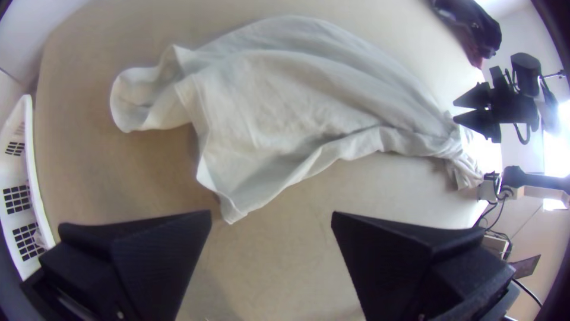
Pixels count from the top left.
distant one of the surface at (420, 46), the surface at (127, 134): the surface at (420, 46)
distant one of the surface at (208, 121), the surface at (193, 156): the surface at (193, 156)
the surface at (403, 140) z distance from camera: 9.7 inches
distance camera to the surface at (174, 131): 8.6 inches
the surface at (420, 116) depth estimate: 9.2 inches
